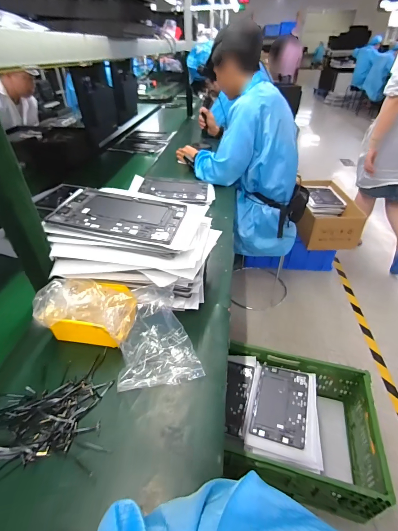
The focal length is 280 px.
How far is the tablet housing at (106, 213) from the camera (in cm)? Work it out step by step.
Edge pixels: (58, 206), (179, 227)
True size ≈ 26.6 cm
Size in pixels = √((179 − 58)² + (227 − 206)²) = 123 px
Depth = focal length × true size / size in pixels = 280 × 26.6 / 123 = 60.6 cm
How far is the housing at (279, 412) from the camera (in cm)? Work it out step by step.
Edge pixels: (290, 370), (276, 442)
True size ≈ 25.2 cm
Size in pixels = √((290 − 276)² + (442 − 370)²) = 73 px
Depth = focal length × true size / size in pixels = 280 × 25.2 / 73 = 96.7 cm
